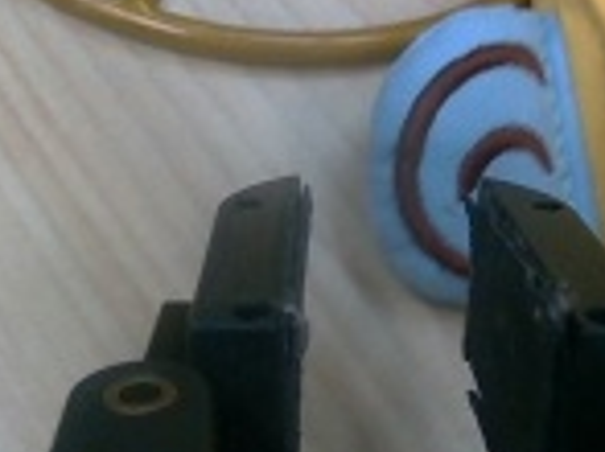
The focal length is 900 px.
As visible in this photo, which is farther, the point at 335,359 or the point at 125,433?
the point at 335,359

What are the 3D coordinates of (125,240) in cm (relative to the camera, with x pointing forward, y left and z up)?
(13.7, 2.7, -0.2)

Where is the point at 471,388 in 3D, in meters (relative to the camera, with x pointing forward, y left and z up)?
(0.140, -0.026, -0.025)

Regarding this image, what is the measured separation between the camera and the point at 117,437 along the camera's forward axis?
0.216 ft

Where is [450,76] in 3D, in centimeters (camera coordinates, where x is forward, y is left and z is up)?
(13.1, -2.2, 2.2)

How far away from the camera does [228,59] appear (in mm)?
146

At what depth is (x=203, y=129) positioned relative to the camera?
0.471 feet

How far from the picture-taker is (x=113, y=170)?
139mm

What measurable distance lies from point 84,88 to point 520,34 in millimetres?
68

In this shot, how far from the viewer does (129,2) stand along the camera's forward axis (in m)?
0.143

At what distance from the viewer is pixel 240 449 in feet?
0.257

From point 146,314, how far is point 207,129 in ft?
0.103

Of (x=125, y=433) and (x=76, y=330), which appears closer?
(x=125, y=433)

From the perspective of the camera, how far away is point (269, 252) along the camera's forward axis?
87 mm

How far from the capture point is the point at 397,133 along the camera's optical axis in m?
0.130

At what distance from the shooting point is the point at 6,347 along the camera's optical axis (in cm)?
13.0

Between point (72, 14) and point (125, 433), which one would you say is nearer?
point (125, 433)

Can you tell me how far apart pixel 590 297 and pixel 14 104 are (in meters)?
0.097

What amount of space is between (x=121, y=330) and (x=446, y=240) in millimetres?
49

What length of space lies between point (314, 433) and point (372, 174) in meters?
0.040

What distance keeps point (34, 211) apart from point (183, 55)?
0.035 metres
